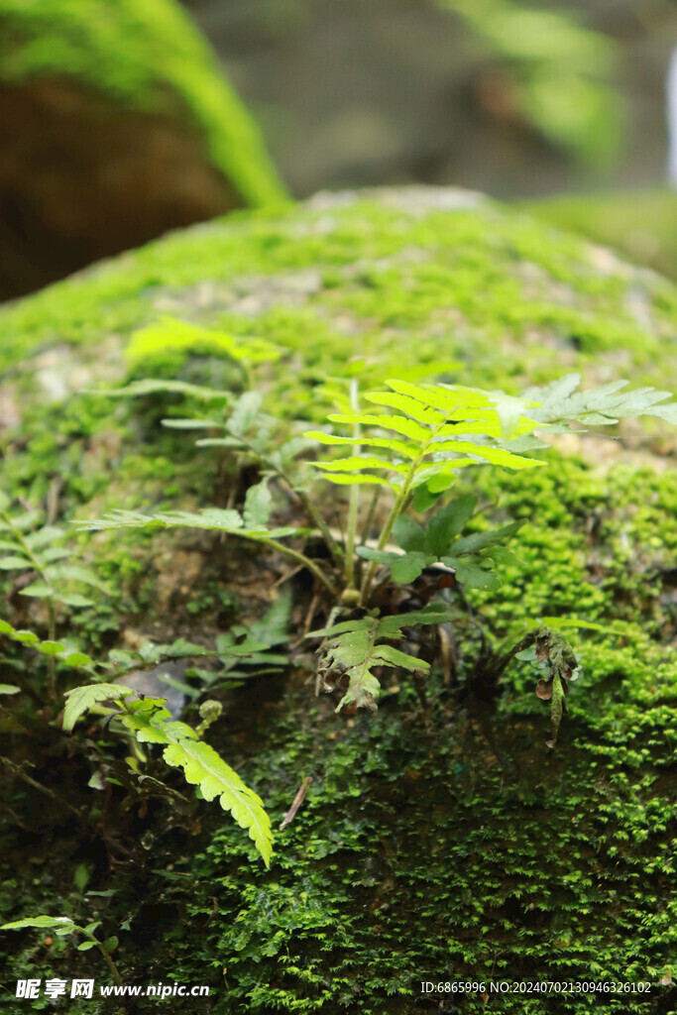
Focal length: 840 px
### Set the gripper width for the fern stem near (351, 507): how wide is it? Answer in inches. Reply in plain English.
Measured across, the fern stem near (351, 507) comes to 0.1 inches.

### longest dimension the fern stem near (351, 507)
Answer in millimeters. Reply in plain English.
The real-world length of the fern stem near (351, 507) comes to approximately 59 millimeters.

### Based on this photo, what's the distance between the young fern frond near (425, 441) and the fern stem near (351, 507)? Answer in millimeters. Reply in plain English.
The straight-line distance between the young fern frond near (425, 441) and the fern stem near (351, 507) is 56 millimeters.

